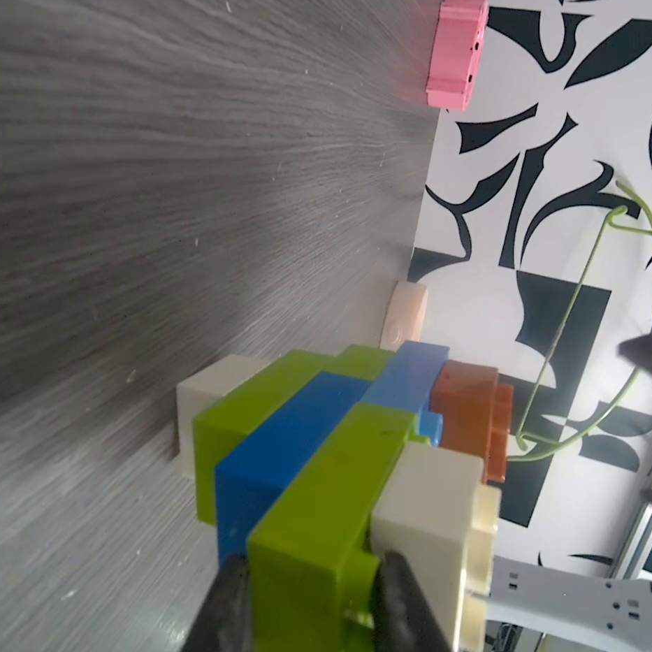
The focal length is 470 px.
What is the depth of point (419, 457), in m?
0.112
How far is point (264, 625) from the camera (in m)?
0.088
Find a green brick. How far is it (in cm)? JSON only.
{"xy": [314, 564], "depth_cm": 8.1}
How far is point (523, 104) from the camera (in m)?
0.670
